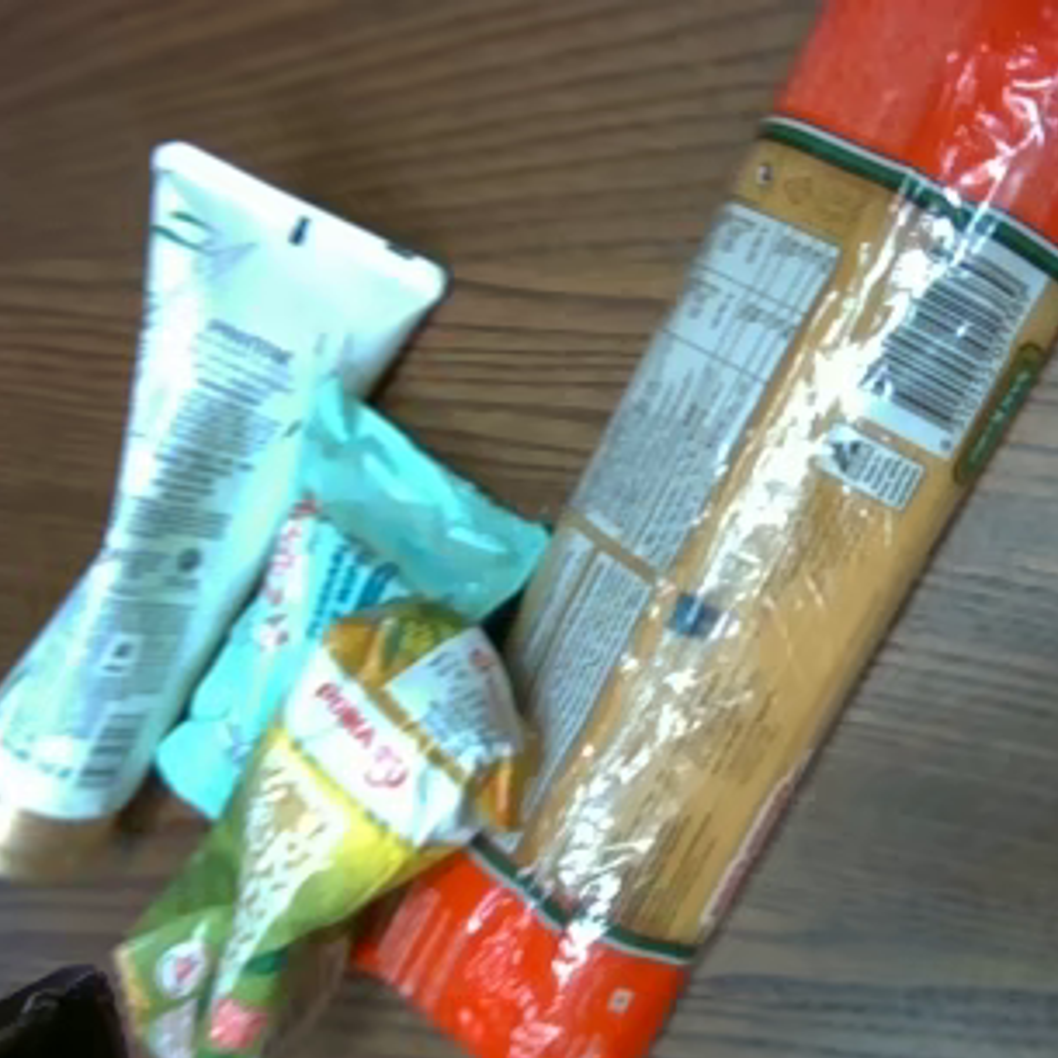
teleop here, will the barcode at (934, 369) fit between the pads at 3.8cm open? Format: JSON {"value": true}
